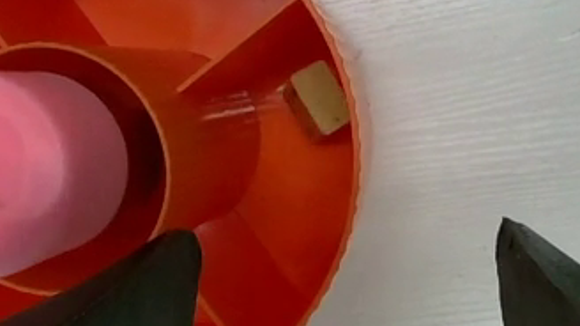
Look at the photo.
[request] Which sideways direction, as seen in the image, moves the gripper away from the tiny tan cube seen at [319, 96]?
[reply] right
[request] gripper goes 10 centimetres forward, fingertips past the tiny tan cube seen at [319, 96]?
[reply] Yes.
